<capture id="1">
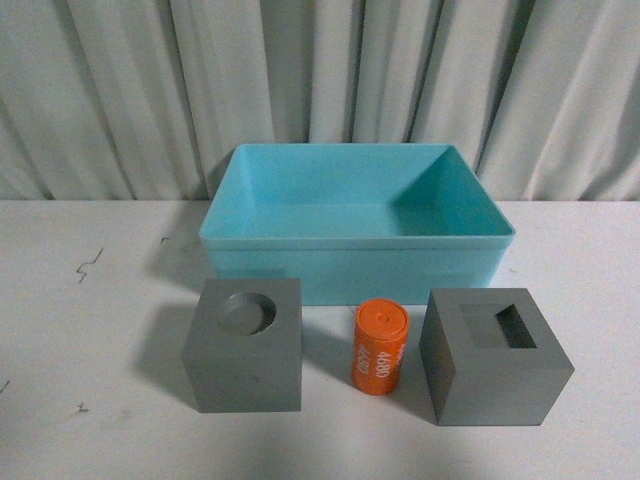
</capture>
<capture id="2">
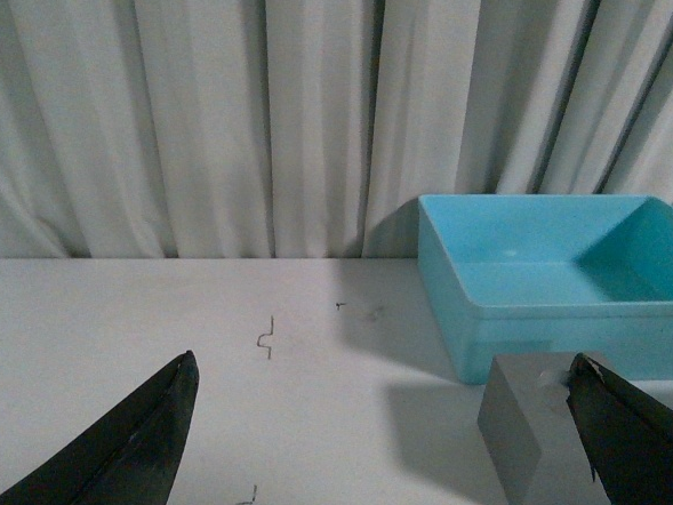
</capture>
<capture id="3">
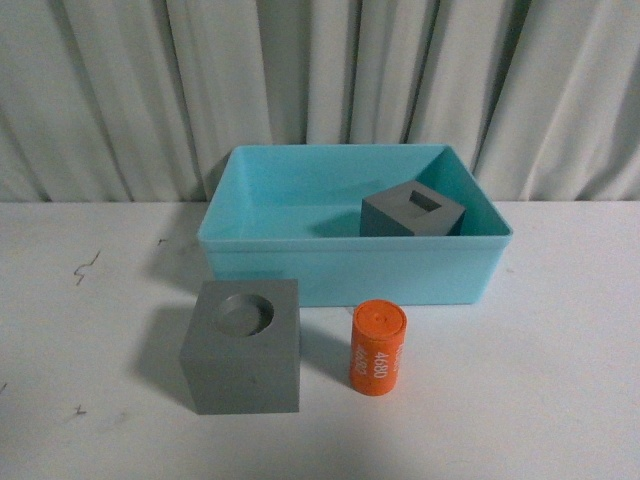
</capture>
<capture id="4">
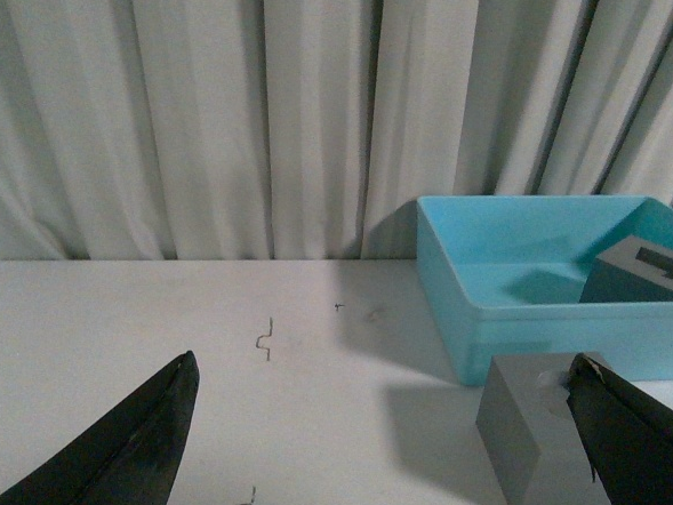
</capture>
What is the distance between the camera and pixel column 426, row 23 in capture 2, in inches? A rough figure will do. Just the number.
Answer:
18
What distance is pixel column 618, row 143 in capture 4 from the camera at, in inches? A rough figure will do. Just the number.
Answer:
23
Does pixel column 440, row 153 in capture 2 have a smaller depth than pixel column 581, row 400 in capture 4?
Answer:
No.
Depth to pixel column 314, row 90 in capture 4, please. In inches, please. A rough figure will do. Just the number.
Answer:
20
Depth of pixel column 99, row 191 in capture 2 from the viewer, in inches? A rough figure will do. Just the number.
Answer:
22
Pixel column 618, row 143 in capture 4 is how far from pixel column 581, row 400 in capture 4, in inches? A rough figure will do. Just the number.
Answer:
23
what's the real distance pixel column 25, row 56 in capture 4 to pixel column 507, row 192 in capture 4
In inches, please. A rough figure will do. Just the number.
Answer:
22
